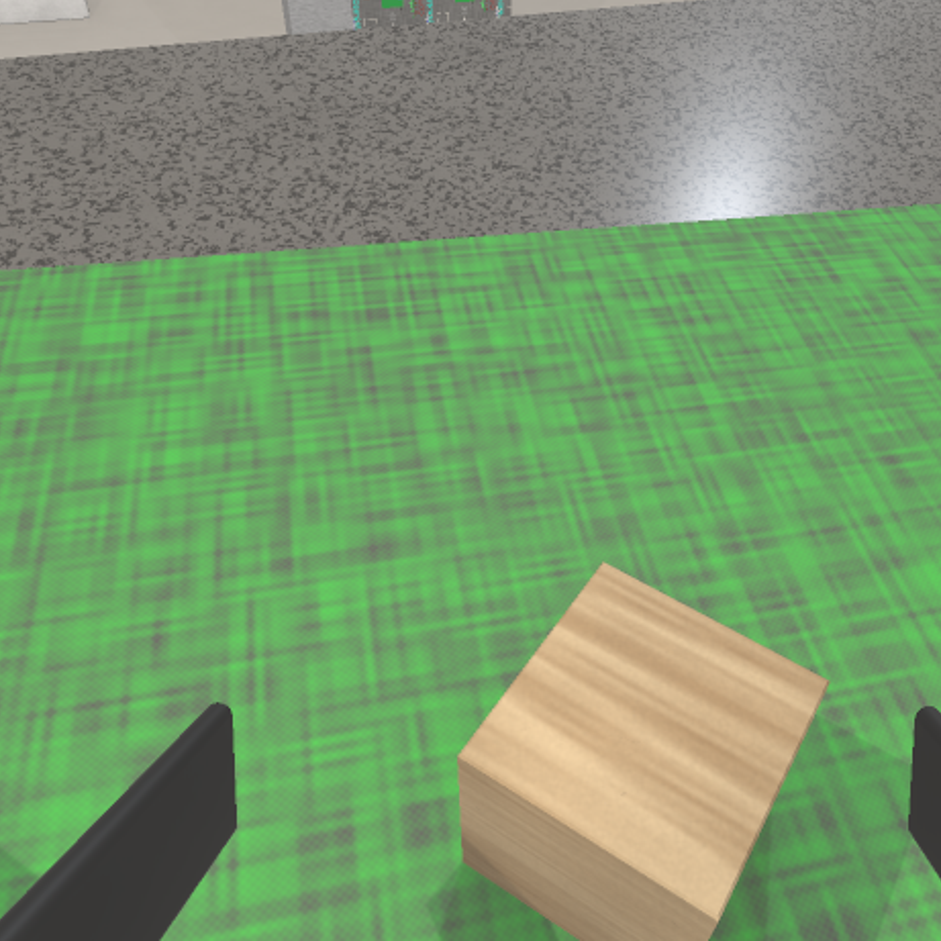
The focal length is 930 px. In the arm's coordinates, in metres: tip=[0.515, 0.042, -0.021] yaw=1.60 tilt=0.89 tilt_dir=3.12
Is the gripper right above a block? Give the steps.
Block: pixel (631, 766)
Where the gripper would land if lowered vertically: (572, 786)
Offset right in the image ≈ 0.008 m
Offset up in the image ≈ 0.004 m
Image right, in the arm's axes = (cos(yaw), sin(yaw)) = (cos(1.60), sin(1.60)) = (-0.029, 1.000)
Image up, in the arm's axes = (-sin(yaw), cos(yaw)) = (-1.000, -0.029)
Move = offset right * image right + offset up * image up = 0.008 * (-0.029, 1.000) + 0.004 * (-1.000, -0.029) = (-0.004, 0.008) m
Target = tip + move = (0.515, 0.042) + (-0.004, 0.008) = (0.511, 0.050) m
Distance to move = sqrt((-0.004)^2 + 0.008^2) = 0.009 m
Lined up (within 0.02 m)? 0.009 < 0.02, so yes
